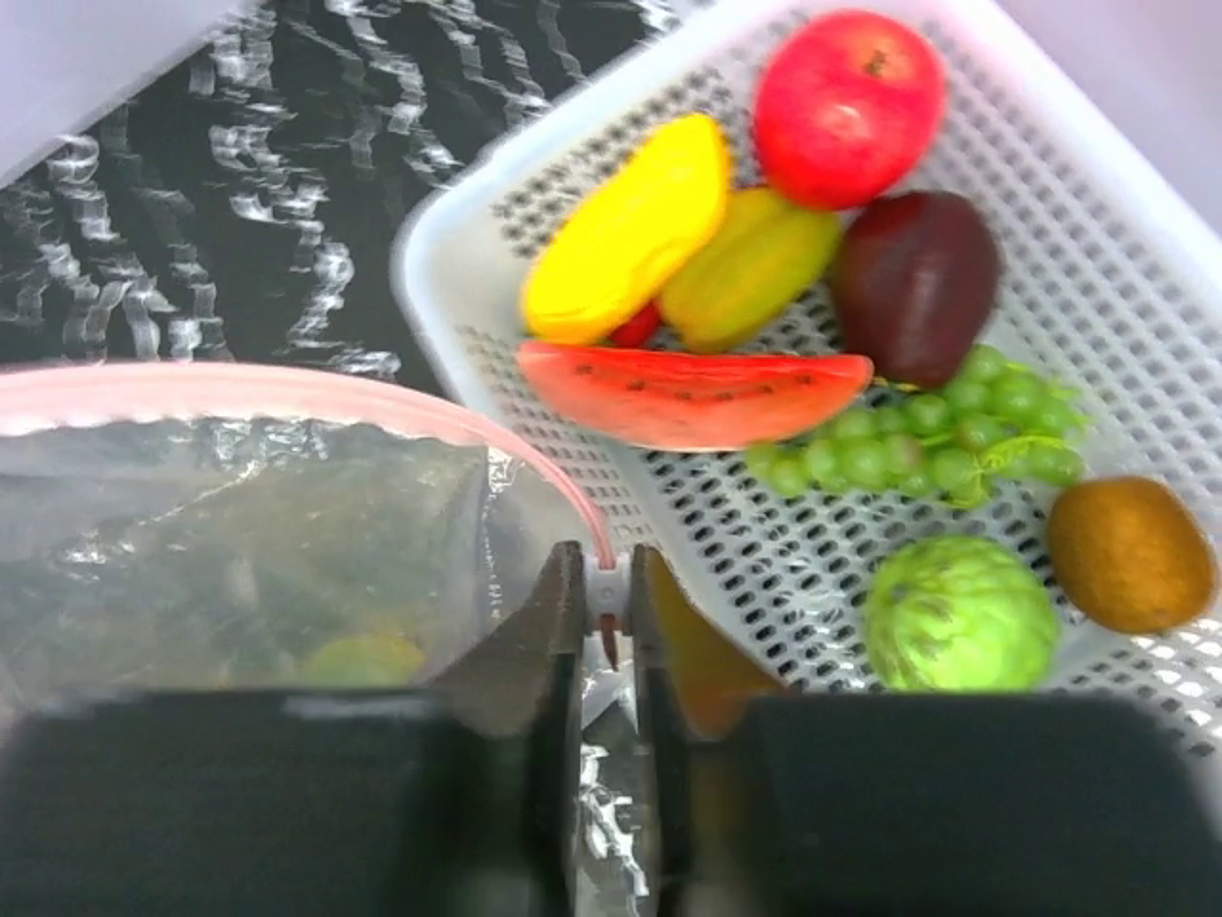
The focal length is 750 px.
Query: If this photo were rotated 90 degrees clockwise, would the long yellow fruit seen at (625, 239) be below or above the green round fruit seen at (961, 619)?
1) below
2) above
Result: 2
Query: Scanning the image column by column from left to right, which do you reach first, the green round fruit seen at (961, 619) or the long yellow fruit seen at (625, 239)?
1) the long yellow fruit
2) the green round fruit
Result: 1
